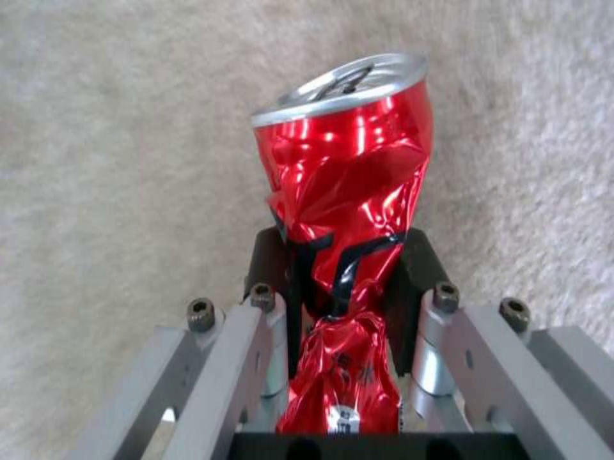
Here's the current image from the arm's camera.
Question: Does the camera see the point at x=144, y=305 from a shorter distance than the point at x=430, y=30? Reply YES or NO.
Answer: NO

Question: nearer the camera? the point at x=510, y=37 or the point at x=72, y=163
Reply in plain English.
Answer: Pretty sure it's the point at x=510, y=37.

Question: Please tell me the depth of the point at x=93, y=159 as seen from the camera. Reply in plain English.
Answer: 0.159m, roughly.

